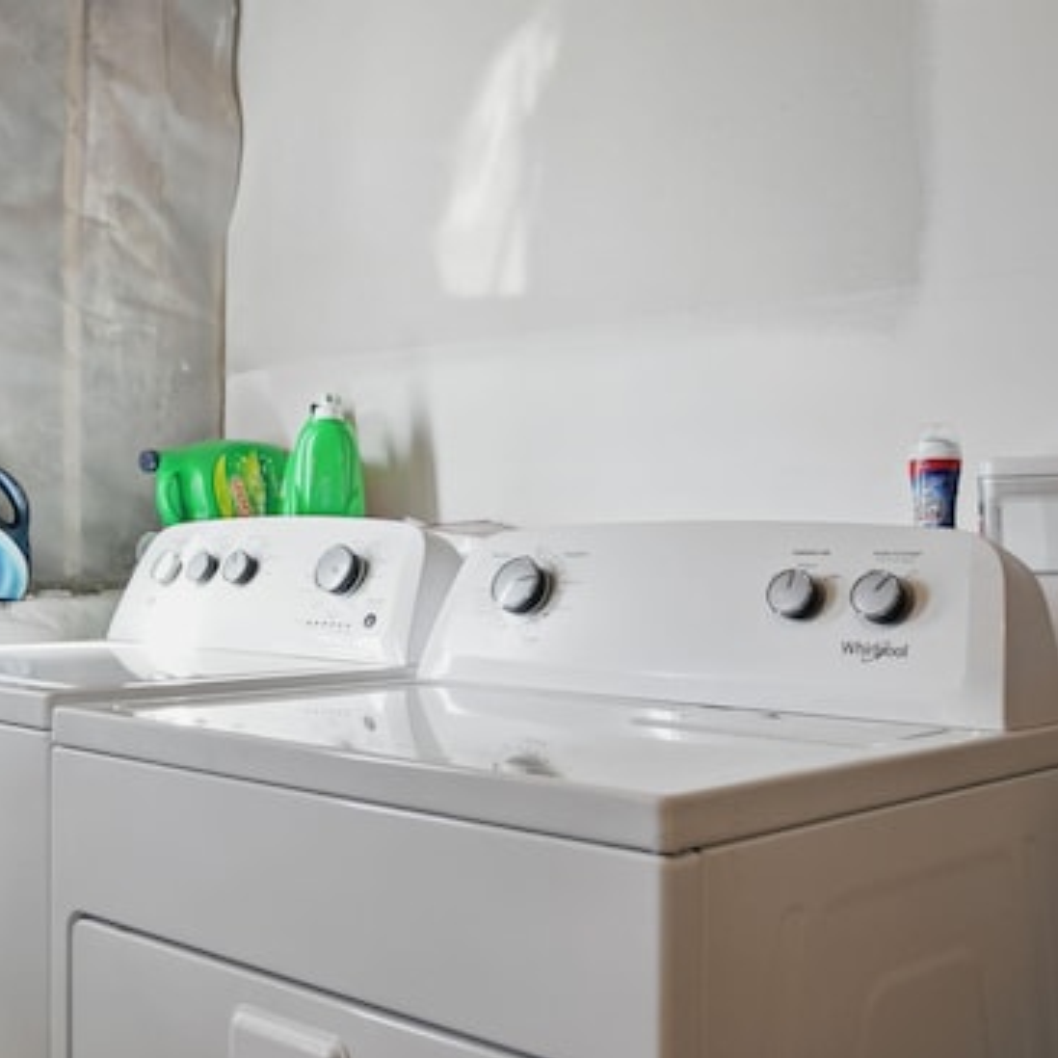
Q: What's the range from the camera to the control panel at [755, 617]?
A: 2.08 meters.
